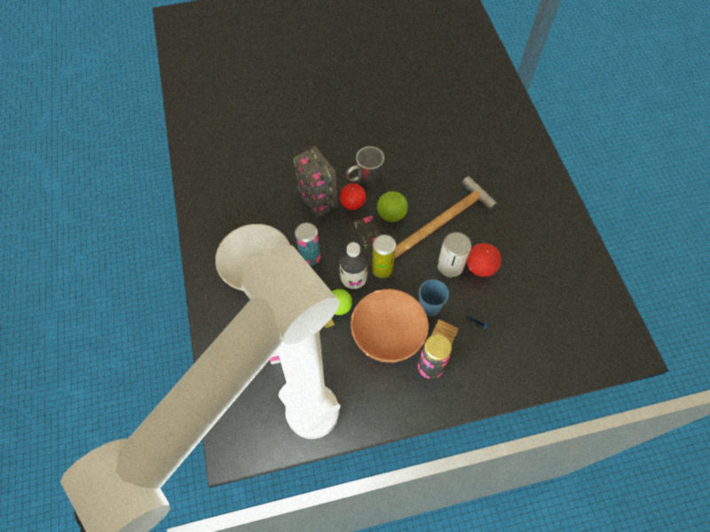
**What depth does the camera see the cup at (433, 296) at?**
Around 1.42 metres.

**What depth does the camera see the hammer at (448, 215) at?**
Around 1.52 metres.

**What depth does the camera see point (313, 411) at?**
Around 1.16 metres.

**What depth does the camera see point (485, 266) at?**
Around 1.40 metres.

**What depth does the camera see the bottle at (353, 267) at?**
Around 1.34 metres.

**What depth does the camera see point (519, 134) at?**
Around 1.67 metres.

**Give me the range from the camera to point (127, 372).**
Around 2.31 metres.

